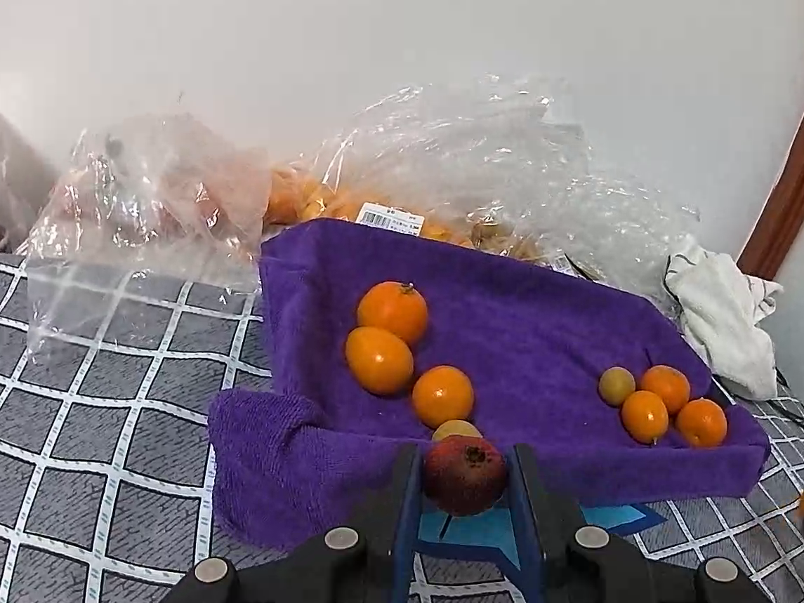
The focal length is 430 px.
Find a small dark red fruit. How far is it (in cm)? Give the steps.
Position in the image: (465, 472)
Endpoints: (464, 436), (464, 515)
Span in the image = 515 - 436 = 79 px
Physical span ~ 2.2 cm
Depth = focal length * physical span / span in the image = 430 * 2.2 / 79 = 12.0 cm
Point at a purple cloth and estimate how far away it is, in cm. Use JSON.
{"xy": [535, 335], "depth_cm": 33.7}
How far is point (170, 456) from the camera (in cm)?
14.8
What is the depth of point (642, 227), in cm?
46.9
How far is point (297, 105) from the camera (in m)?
0.364
